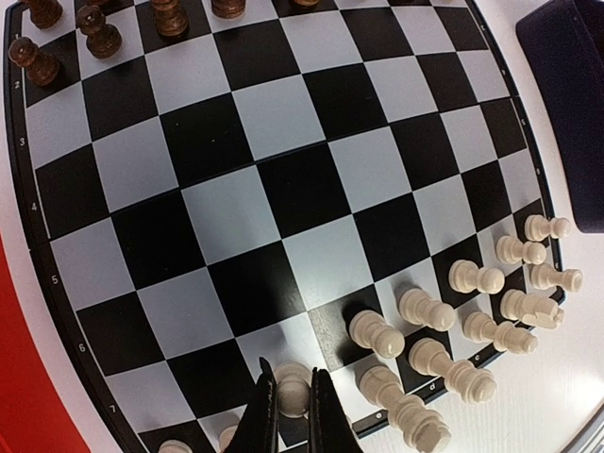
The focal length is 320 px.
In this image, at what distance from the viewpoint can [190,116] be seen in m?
0.12

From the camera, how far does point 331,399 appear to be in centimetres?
7.4

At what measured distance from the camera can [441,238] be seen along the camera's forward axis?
141 millimetres

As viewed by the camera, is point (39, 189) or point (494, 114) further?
point (494, 114)

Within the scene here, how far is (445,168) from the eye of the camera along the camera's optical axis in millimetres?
143

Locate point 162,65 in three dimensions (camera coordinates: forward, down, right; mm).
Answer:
(120, -67, -56)

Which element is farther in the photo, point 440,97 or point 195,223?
point 440,97

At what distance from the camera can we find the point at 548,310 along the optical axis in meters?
0.12

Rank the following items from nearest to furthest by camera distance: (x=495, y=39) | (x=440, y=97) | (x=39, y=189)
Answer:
(x=39, y=189) < (x=440, y=97) < (x=495, y=39)

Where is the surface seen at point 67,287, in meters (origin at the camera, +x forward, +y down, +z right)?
(0.112, 0.028, -0.096)

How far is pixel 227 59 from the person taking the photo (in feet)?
0.41

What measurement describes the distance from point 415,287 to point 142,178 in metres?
0.13

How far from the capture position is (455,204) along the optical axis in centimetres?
14.3

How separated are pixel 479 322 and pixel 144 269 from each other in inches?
6.18

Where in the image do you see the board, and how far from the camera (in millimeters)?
(283, 189), 128 millimeters

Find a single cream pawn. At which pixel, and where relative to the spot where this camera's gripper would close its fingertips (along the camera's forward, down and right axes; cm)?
[293, 392], offset (-1.1, -0.4, 0.0)

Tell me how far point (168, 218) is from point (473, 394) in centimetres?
13.5

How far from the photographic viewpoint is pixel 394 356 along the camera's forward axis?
10.8 cm

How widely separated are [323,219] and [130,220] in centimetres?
7.8
